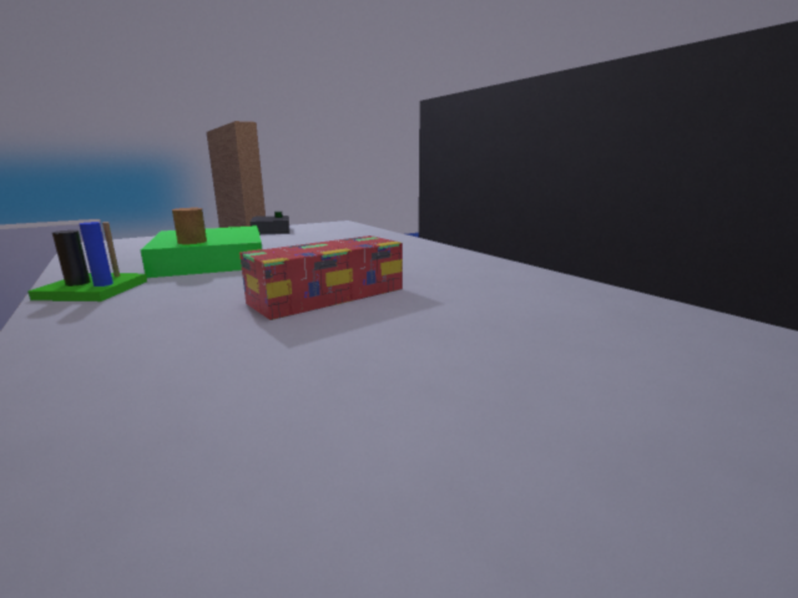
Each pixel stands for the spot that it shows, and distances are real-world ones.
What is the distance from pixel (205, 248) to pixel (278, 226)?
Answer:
0.31 m.
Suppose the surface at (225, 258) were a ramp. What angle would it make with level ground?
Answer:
90°.
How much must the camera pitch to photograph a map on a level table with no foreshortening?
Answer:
72°.
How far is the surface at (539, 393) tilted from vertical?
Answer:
90°.
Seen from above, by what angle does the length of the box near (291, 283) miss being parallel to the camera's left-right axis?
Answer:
39°.
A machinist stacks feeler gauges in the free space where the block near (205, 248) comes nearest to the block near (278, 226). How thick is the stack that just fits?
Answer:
0.14 m.
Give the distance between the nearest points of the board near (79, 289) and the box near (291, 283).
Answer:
0.15 m.
